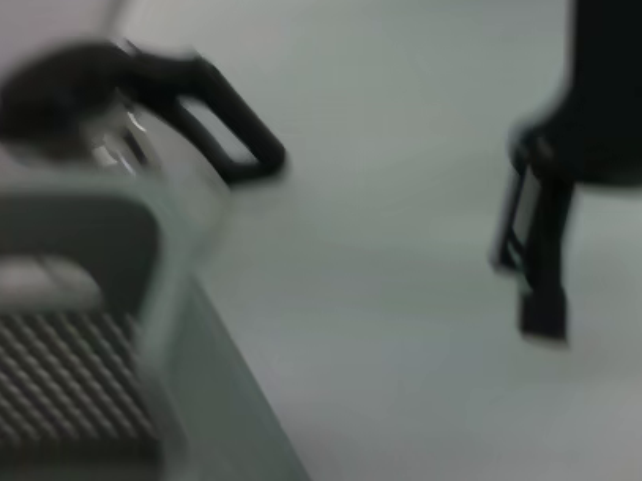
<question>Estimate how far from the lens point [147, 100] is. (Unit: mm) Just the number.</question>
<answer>497</answer>
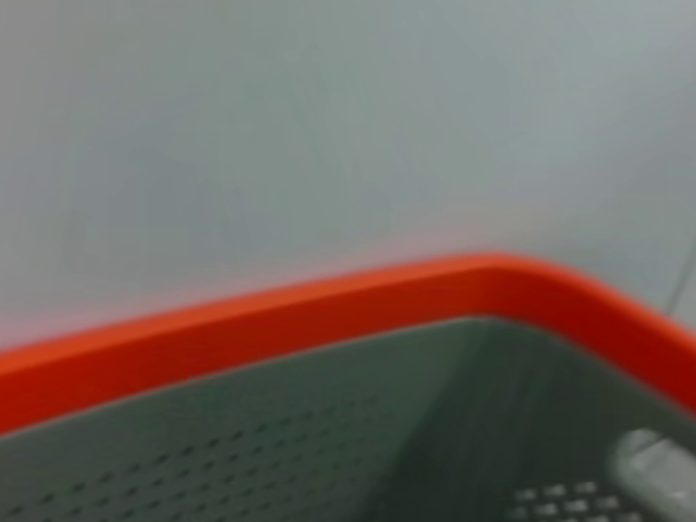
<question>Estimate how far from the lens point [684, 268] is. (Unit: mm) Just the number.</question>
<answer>523</answer>
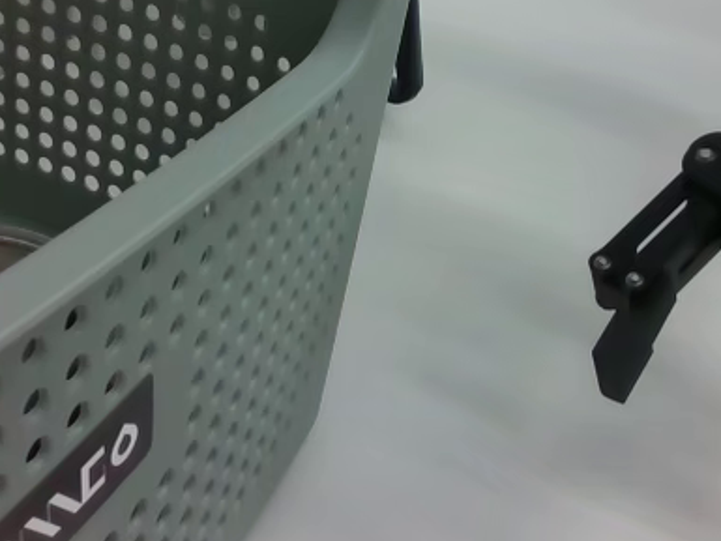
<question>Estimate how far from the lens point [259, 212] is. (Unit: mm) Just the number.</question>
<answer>233</answer>
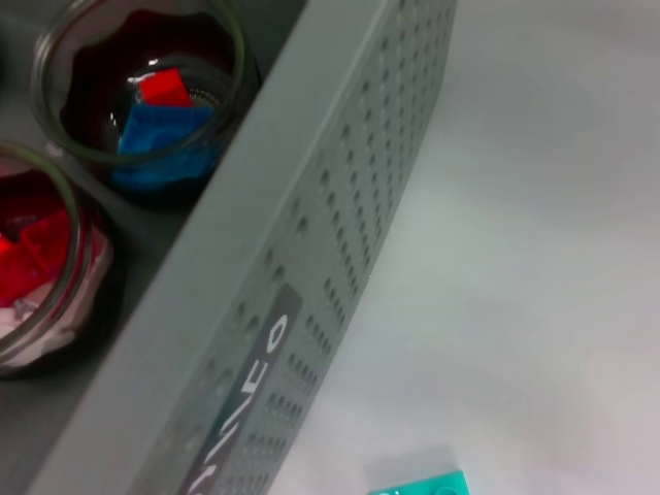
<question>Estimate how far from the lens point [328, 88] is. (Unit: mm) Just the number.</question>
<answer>80</answer>
